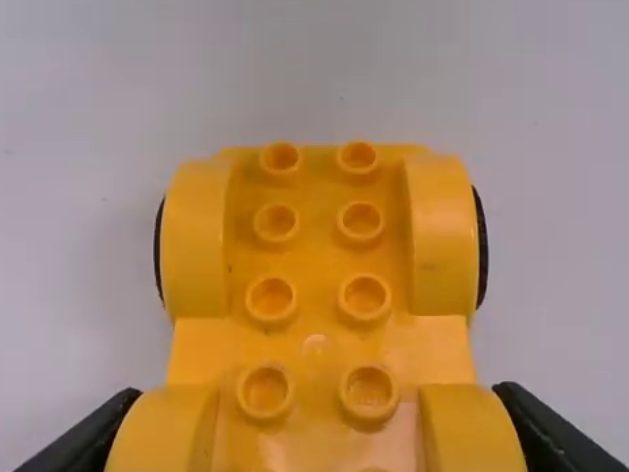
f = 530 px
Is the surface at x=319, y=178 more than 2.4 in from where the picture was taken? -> Yes
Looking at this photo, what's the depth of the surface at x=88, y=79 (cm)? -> 16.5 cm
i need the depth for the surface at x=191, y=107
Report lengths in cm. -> 15.6 cm
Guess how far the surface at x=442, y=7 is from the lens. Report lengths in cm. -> 17.9 cm
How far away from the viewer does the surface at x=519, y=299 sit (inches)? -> 4.6 in
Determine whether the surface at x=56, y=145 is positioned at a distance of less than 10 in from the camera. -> Yes
